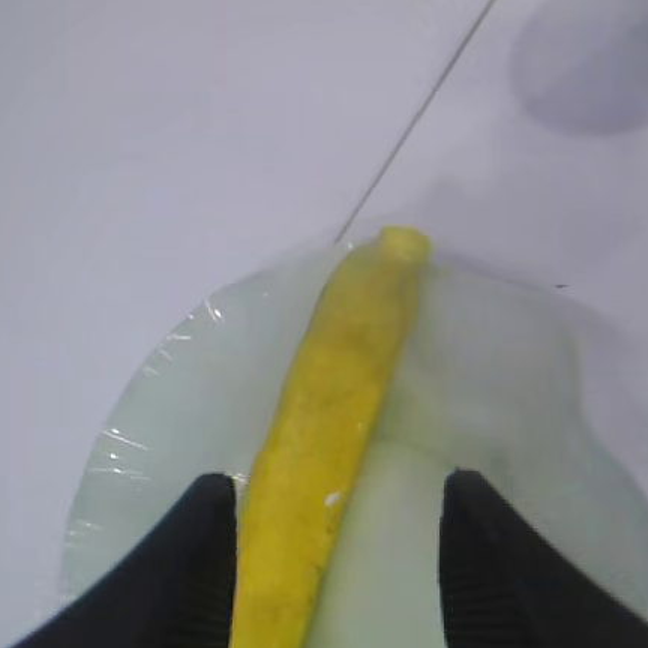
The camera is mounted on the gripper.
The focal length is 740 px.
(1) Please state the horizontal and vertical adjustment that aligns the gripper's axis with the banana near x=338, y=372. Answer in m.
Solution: 0.002 m to the right and 0.037 m down.
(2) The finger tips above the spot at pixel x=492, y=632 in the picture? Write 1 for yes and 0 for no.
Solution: 1.
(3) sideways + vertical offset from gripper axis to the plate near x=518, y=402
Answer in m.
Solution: 0.069 m to the right and 0.051 m down.
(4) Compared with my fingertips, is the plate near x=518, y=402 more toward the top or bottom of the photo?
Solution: Top.
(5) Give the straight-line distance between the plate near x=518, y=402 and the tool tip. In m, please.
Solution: ~0.171 m.
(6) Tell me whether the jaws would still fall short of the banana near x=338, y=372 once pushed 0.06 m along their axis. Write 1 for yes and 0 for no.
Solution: 1
